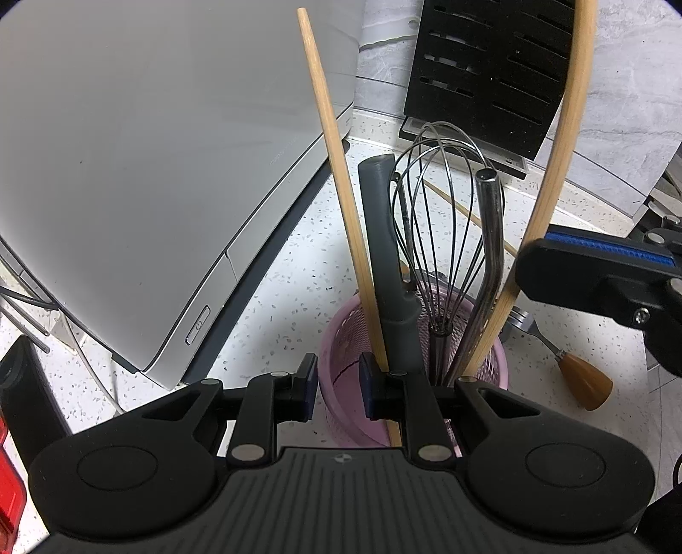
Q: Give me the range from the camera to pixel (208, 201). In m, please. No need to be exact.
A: 0.16 meters.
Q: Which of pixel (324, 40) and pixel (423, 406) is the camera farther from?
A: Pixel (324, 40).
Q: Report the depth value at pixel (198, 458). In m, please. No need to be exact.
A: 0.05 meters.
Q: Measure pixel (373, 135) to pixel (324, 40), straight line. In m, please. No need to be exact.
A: 0.19 meters.
